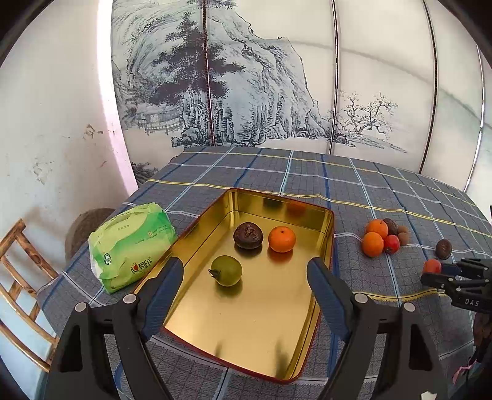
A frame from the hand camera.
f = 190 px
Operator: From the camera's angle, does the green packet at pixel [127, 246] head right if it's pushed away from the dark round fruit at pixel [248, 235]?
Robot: no
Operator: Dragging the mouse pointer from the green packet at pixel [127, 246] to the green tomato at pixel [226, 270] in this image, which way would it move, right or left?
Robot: right
